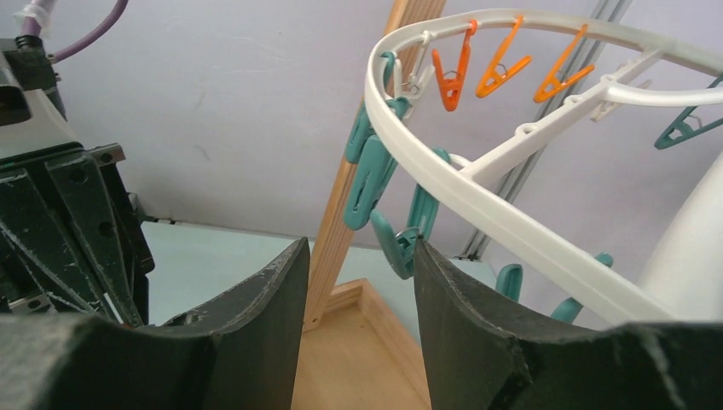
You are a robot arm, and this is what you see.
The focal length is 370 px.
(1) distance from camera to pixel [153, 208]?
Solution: Approximately 724 mm
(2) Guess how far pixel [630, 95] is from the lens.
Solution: Approximately 218 mm
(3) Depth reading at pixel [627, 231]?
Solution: Approximately 522 mm
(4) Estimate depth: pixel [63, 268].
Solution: Approximately 196 mm
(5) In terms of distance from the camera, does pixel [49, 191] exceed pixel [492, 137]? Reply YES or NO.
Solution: NO
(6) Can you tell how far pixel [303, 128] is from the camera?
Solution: Approximately 662 mm
